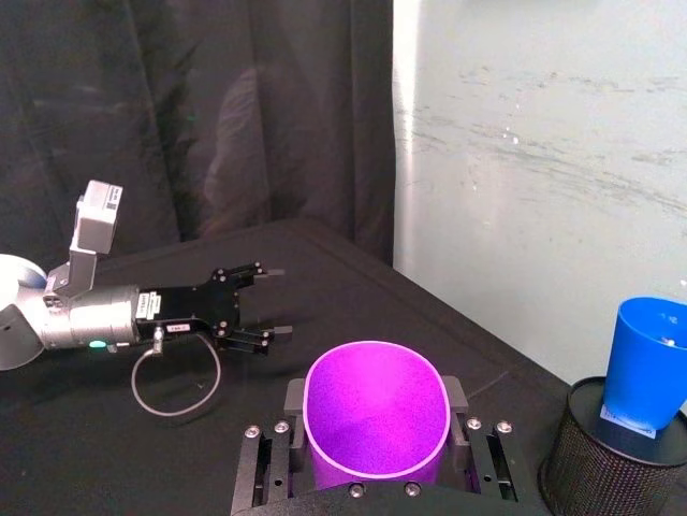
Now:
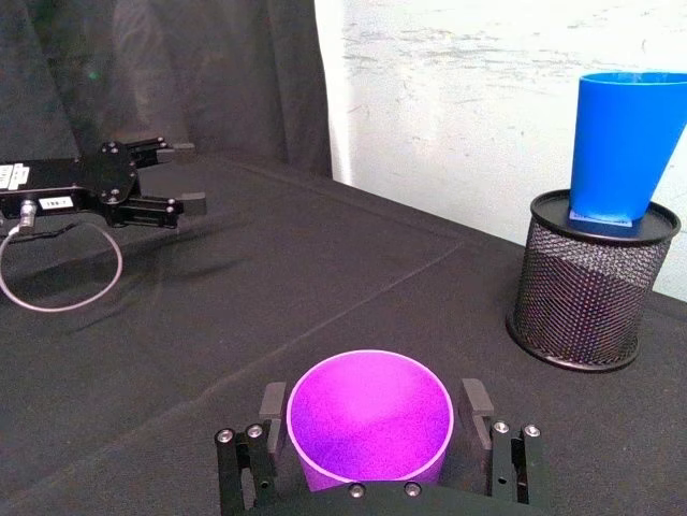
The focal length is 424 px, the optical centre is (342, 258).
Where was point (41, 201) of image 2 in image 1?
[168, 327]
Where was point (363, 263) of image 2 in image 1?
hidden
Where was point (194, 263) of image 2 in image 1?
[273, 361]
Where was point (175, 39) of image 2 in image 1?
[266, 124]
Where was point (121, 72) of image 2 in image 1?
[219, 152]
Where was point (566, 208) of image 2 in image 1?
[599, 401]
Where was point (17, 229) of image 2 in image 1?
[151, 352]
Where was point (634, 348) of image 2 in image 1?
out of view
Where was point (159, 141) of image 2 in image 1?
[256, 266]
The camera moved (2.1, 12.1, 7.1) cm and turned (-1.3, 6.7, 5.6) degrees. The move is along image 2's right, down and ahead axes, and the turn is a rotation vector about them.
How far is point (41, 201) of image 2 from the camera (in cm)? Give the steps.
Same point in image 1: (168, 327)
Lens distortion: small
With the camera's turn undone = (168, 327) rotated by (1.3, -6.7, -5.6) degrees = (116, 341)
Shift in y = 341 - 201 = 140 px
Pixels from centre = 341 - 258 = 83 px
Depth = (focal length * move down - pixels from centre * move ahead) / shift = (424 * 12.1 - 83 * 7.1) / 140 = (5130.4 - 589.3) / 140 = 4541.1 / 140 = 32.4 cm
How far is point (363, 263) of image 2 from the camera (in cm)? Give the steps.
Same point in image 1: hidden, so can't triangulate
Depth by eye: about 42.3 cm
